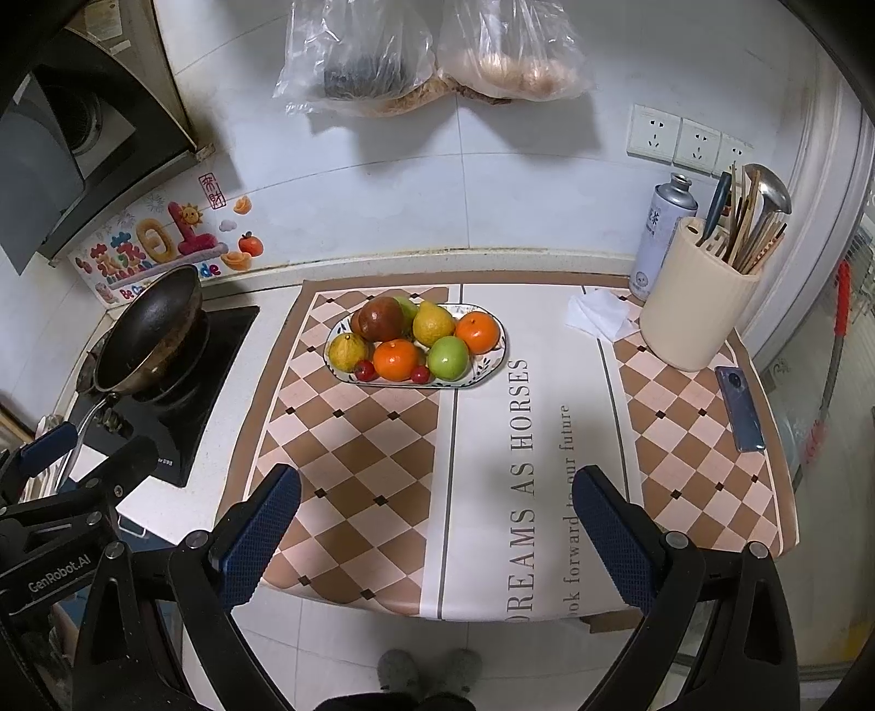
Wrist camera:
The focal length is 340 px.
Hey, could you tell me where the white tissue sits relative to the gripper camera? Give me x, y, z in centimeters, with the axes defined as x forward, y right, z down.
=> (51.3, 26.9, -9.9)
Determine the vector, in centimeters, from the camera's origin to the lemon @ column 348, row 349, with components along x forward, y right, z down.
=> (47.1, -12.4, -3.2)
